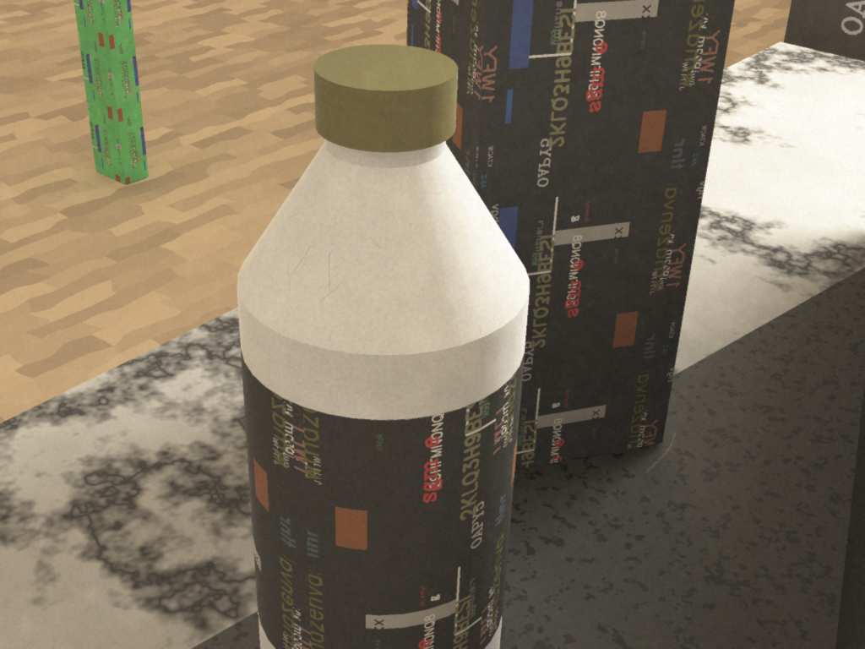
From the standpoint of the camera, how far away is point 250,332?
0.829 ft

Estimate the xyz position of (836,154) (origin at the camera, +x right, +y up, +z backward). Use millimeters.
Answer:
(225, 95, -642)

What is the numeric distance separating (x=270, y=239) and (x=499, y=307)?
0.172 feet

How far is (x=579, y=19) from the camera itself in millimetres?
313

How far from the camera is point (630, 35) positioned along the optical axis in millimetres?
320

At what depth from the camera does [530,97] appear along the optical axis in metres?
0.32

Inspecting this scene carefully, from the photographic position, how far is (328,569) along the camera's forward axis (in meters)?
0.27

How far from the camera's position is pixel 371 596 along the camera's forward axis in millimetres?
271

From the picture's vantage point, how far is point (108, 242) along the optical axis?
89.06 inches

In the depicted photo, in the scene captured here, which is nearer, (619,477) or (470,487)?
(470,487)

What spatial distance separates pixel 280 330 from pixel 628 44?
0.14 metres

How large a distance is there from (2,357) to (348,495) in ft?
5.84

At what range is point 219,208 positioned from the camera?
7.903ft

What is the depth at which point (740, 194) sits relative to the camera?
1.939ft

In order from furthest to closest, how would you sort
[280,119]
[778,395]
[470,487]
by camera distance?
[280,119]
[778,395]
[470,487]

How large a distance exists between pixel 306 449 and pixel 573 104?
133mm

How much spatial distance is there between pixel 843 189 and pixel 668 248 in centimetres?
28.1

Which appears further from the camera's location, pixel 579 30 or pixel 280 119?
pixel 280 119

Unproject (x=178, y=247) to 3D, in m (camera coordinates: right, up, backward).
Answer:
(-0.496, 0.151, -2.253)

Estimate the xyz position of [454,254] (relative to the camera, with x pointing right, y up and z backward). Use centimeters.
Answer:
(0.5, 1.5, -24.2)

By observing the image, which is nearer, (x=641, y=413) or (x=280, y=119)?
(x=641, y=413)

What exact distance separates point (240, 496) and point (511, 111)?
15.2cm

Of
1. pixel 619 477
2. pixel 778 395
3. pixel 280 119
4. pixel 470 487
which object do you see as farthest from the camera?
pixel 280 119
